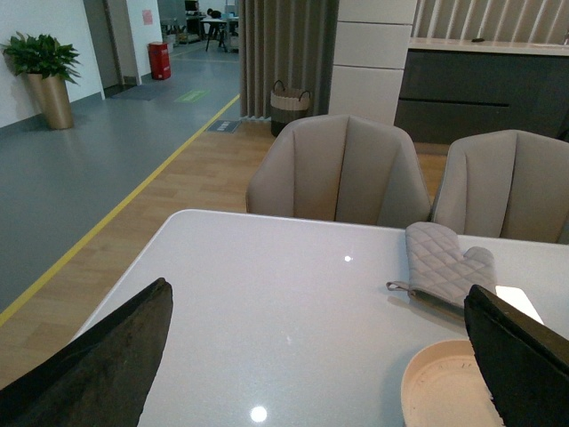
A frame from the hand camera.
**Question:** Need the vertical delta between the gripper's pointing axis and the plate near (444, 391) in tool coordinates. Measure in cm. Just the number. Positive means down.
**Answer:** 33.5

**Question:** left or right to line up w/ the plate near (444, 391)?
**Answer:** right

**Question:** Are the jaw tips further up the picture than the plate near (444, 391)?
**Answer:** yes

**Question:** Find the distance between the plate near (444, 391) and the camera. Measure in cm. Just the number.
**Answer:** 43.7

